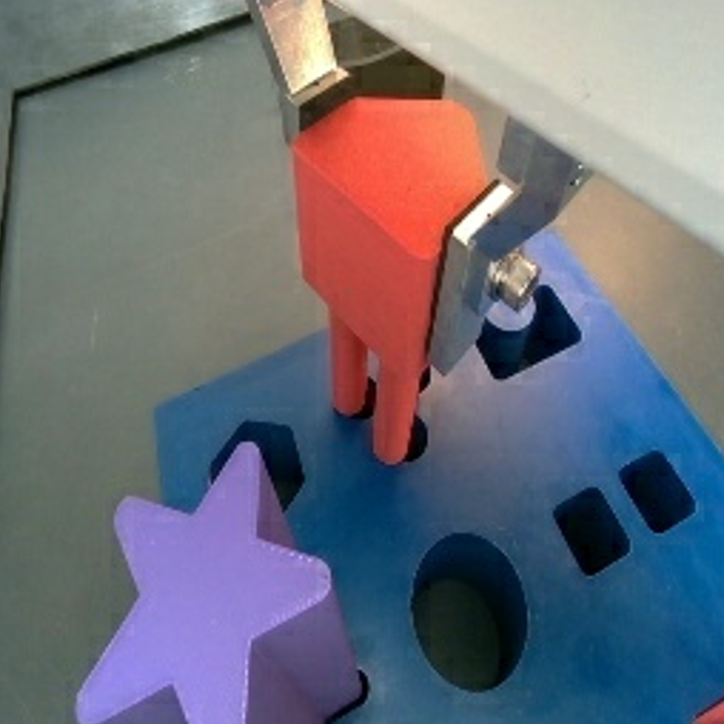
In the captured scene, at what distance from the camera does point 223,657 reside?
0.239 feet

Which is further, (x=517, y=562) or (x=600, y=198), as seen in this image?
(x=600, y=198)

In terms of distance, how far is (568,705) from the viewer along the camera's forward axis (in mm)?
153

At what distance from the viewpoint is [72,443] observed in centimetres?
26.7

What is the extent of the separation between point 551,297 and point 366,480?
0.415 feet

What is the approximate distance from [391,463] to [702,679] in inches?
4.81

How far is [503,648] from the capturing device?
0.200 metres

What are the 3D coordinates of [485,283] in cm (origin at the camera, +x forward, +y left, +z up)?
(11.4, -3.1, 1.5)

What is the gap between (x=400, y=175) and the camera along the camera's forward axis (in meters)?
0.126

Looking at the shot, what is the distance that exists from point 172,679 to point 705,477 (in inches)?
8.22

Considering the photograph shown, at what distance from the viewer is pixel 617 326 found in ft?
0.732

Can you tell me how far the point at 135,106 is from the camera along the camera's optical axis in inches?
17.09

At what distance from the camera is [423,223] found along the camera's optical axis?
0.116 metres

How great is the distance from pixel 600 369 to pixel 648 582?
7.5 centimetres

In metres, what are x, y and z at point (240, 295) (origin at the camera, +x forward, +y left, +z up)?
(0.315, 0.086, 0.036)

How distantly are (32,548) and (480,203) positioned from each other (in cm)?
26.9

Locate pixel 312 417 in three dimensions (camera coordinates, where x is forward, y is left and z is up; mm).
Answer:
(209, 23, -20)

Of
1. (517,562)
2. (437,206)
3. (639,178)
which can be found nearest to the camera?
(639,178)

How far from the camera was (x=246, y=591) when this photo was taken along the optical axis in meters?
0.077

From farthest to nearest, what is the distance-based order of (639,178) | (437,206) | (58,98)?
(58,98)
(437,206)
(639,178)

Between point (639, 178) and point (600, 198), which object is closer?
point (639, 178)

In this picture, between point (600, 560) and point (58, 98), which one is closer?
point (600, 560)

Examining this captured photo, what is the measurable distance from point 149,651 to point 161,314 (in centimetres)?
26.7
